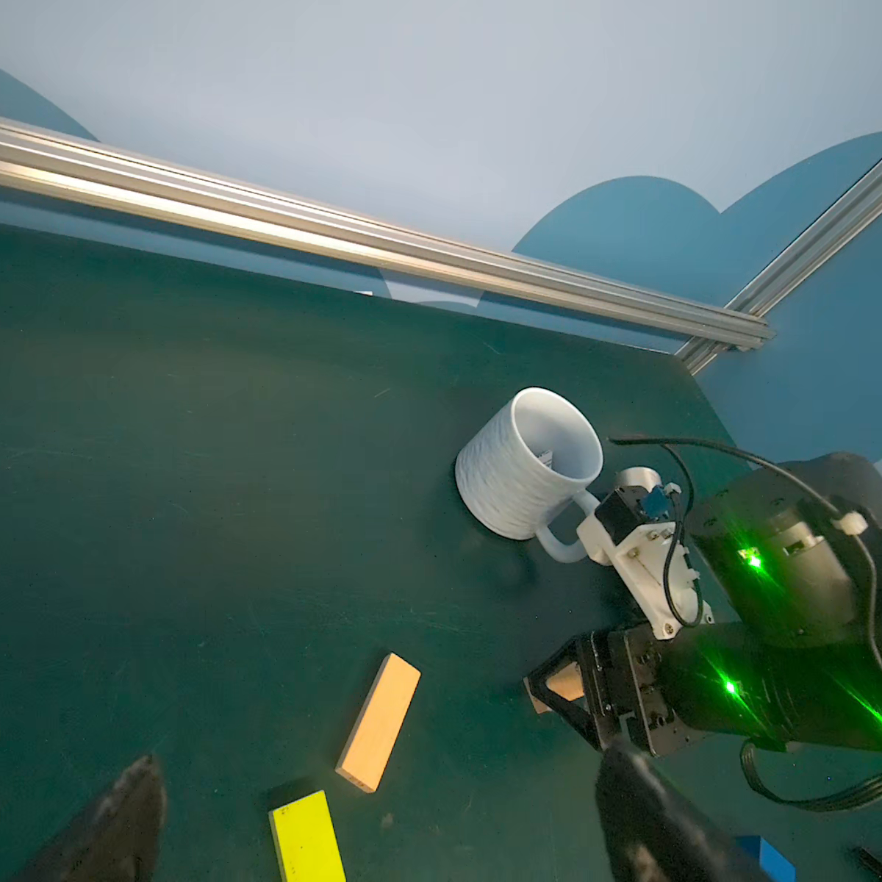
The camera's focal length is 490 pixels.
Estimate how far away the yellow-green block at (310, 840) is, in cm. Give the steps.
Actual span ≈ 3.0 cm
Edge pixels: (277, 849), (334, 835)
Apparent span = √((334 − 277)² + (849 − 835)²) = 59 px
Depth = focal length × actual span ÷ apparent span = 490 × 3.0 ÷ 59 = 24.9 cm
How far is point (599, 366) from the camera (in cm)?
65.4
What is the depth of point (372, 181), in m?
0.46
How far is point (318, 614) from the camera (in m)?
0.34
